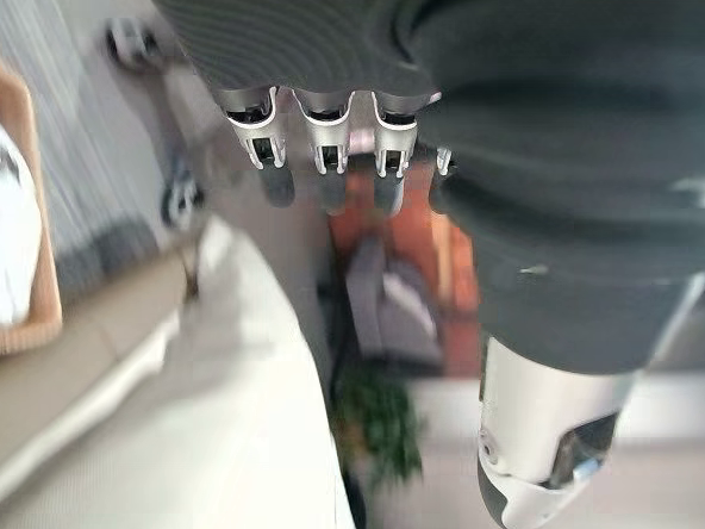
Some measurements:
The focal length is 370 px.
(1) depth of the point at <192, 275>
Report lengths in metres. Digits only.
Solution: 0.76
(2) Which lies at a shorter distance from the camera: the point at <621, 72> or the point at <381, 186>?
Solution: point at <621, 72>
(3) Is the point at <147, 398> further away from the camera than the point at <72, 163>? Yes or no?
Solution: no
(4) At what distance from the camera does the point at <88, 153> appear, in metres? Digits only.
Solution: 0.87
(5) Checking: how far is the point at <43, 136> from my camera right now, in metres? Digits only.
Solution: 0.77
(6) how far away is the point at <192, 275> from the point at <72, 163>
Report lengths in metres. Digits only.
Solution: 0.37
